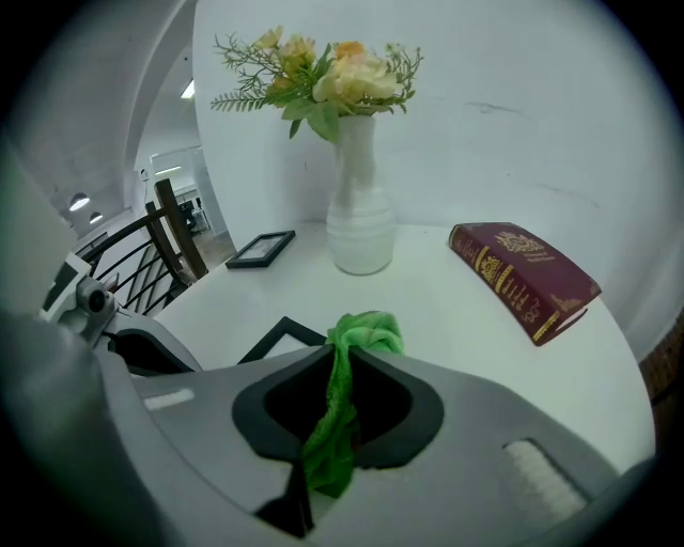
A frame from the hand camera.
the spot at pixel column 453, row 229 depth ... 0.250 m
camera depth of the spot at pixel column 235, row 321 ... 0.189 m
farther one between the spot at pixel column 307, row 234 and the spot at pixel column 249, row 211 ... the spot at pixel column 249, row 211
